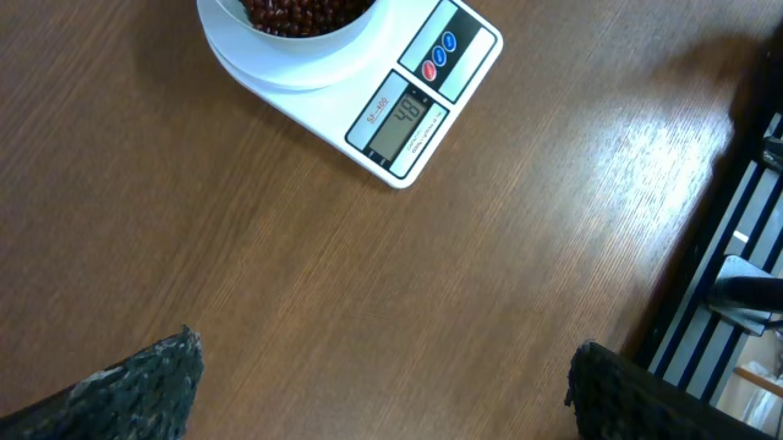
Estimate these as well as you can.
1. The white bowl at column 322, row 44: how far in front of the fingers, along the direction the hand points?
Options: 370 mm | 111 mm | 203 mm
203 mm
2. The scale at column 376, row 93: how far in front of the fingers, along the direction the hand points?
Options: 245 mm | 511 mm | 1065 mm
245 mm
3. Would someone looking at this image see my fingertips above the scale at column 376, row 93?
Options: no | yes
no
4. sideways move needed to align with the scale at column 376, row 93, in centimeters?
left 1.2 cm
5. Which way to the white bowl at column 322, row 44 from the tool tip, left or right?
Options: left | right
left
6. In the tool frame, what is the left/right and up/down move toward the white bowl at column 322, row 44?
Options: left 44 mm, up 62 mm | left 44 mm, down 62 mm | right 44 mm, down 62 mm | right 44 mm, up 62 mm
left 44 mm, up 62 mm
